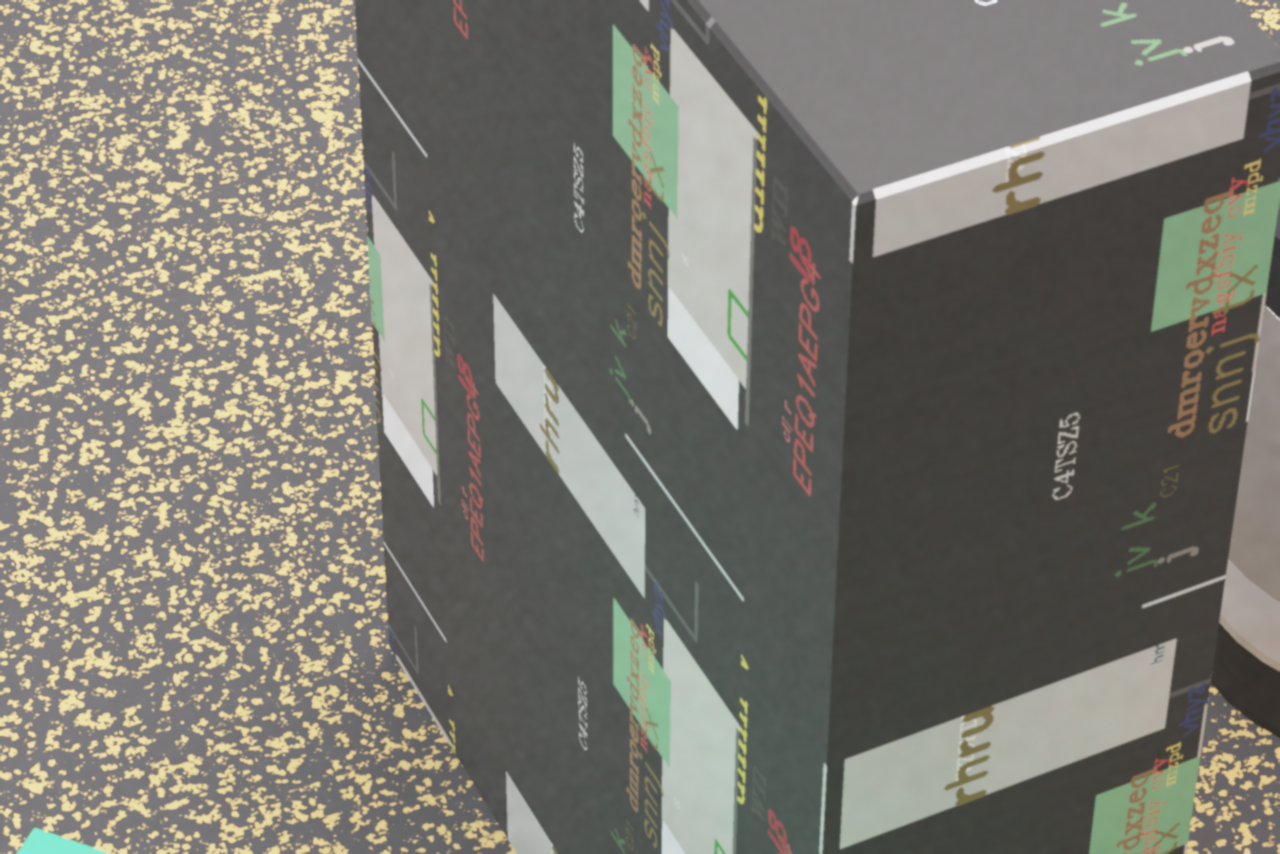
The camera sees point <1050, 134> at a depth of 47.1 centimeters.
A straight line from point <1050, 134> to point <1153, 469> would be 6.3 centimeters long.
Along the camera's viewing axis, point <1246, 509> is 67.0 centimeters out.
The distance of point <454, 27> from point <95, 690> is about 17.5 centimeters.
Measured in 3D, the distance from point <906, 138> to point <1095, 576> is 8.2 centimeters.
Weighing point <95, 690> against point <906, 138> for camera distance, the nearer is point <906, 138>.
